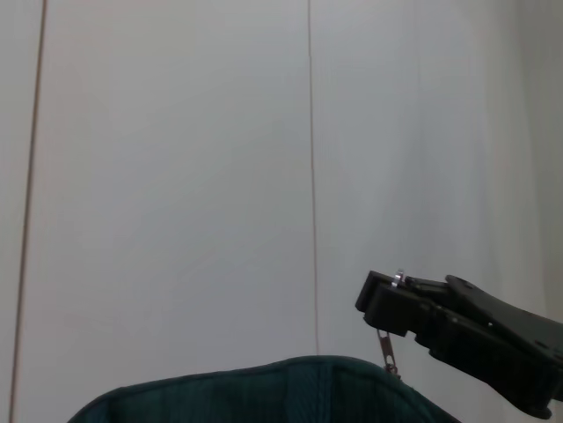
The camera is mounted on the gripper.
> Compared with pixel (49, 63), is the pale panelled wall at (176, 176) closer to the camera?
no
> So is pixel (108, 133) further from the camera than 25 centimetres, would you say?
yes
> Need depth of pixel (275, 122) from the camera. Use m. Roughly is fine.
0.68 metres
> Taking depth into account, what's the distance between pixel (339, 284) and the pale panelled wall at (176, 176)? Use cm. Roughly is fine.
31 centimetres
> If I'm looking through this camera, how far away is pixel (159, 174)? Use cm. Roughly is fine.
53 centimetres
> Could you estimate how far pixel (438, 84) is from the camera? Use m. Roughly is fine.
1.12 metres
